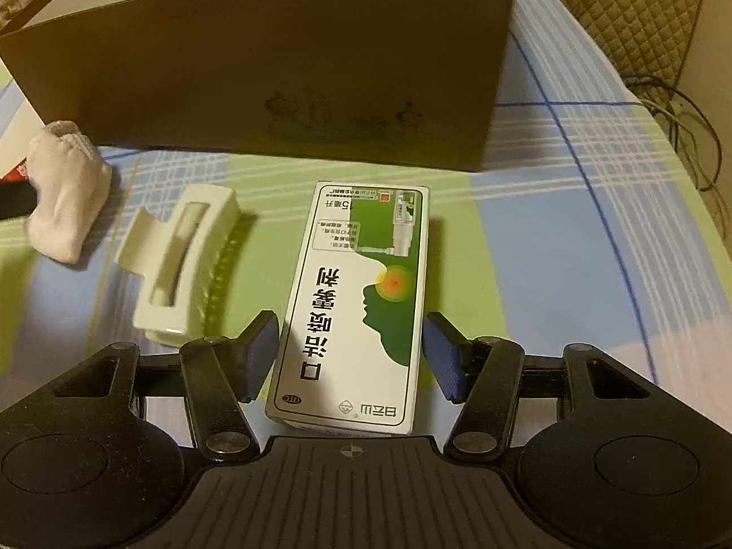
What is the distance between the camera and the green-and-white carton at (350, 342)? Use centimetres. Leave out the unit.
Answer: 13.8
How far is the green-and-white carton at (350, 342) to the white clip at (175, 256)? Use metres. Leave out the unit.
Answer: 0.107
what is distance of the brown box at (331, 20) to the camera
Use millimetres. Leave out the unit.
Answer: 169
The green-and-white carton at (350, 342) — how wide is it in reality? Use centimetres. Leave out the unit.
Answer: 4.7
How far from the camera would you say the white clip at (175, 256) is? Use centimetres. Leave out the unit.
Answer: 19.6
